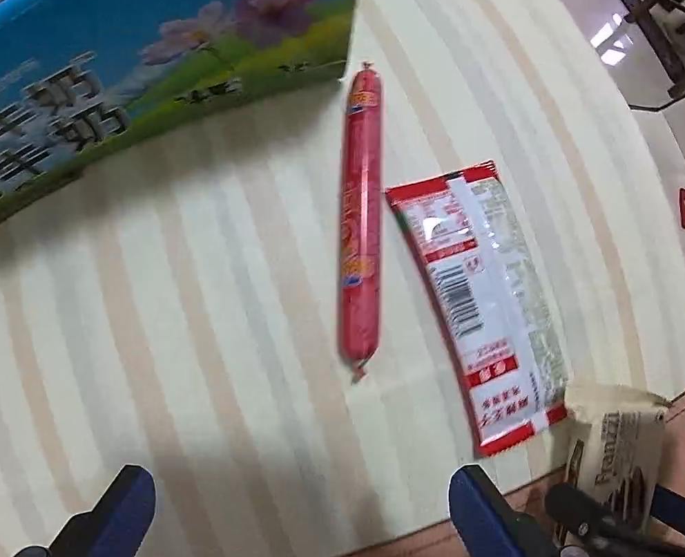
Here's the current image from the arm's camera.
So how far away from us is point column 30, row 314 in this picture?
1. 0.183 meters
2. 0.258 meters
1.
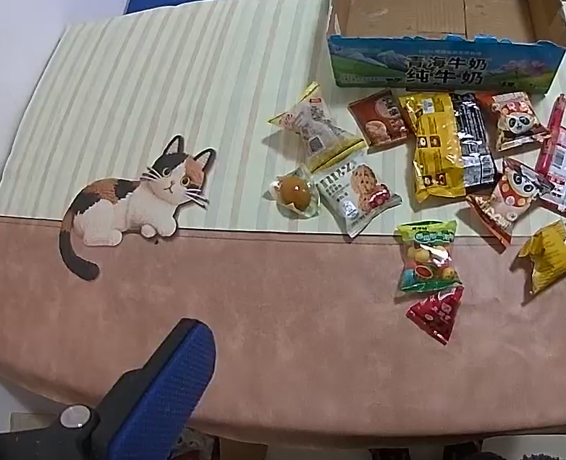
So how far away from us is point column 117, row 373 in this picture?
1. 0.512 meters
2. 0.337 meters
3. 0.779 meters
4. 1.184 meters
1.
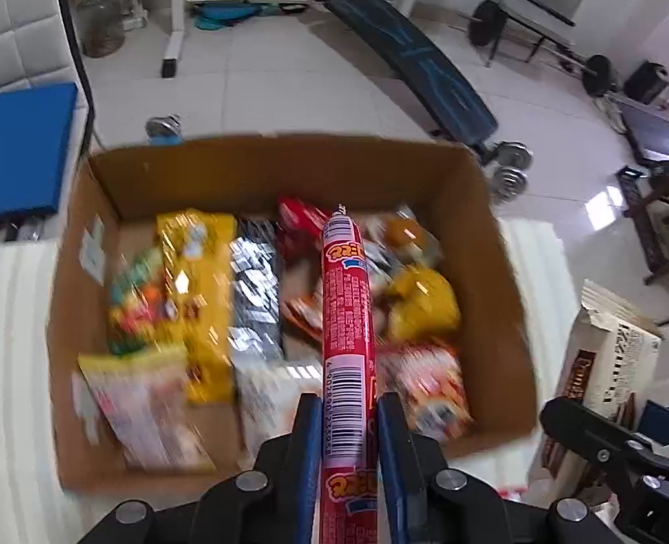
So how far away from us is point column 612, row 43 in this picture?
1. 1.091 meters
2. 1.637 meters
2.
